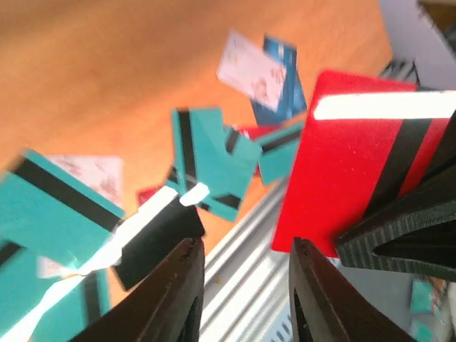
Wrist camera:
Q: Suppose the image is mirrored so that its left and right trade places. Is the teal credit card seen at (39, 208) then on the right or left side?
A: Right.
Q: If the red card seen at (354, 164) tows the teal credit card seen at (39, 208) behind it, which way is the pair heading in the image, right or left?
A: Right.
Q: Would the horizontal pixel coordinate of the centre be smaller than that of the red card seen at (354, 164)?
A: Yes.
